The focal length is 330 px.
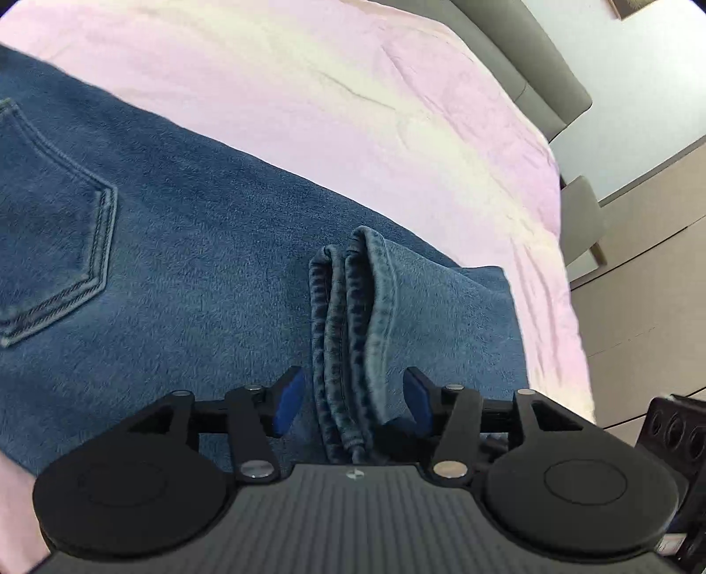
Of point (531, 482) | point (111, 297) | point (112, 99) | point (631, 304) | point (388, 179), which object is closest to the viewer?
point (531, 482)

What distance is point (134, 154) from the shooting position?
0.548 ft

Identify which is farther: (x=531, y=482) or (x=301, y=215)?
(x=301, y=215)

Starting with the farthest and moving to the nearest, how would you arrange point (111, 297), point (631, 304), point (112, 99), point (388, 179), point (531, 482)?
1. point (631, 304)
2. point (388, 179)
3. point (112, 99)
4. point (111, 297)
5. point (531, 482)

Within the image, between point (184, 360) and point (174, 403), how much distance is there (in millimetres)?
73

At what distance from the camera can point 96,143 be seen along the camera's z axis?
142 mm

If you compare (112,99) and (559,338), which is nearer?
(112,99)

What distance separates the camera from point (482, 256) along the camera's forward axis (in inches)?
18.62

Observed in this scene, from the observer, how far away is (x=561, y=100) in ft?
3.407

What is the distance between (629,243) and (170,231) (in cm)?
219.0

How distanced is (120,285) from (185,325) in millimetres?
42

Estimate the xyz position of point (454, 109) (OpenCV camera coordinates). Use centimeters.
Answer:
(23.6, -44.8, 67.7)

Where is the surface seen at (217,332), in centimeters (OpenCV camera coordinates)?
(-7.7, 2.1, 16.9)

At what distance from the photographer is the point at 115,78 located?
165 mm

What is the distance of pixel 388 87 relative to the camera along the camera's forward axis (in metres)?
0.513

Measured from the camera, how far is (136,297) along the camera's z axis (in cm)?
14.1

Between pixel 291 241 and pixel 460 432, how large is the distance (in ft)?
0.612

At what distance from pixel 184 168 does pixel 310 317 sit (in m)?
0.138

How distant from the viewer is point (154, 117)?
19.3 cm

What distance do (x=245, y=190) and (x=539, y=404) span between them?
22.1cm

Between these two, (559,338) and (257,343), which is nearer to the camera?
(257,343)

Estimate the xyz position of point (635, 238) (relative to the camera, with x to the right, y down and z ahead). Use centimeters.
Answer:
(167.1, -33.7, 142.1)

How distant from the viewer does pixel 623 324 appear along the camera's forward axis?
1368 millimetres
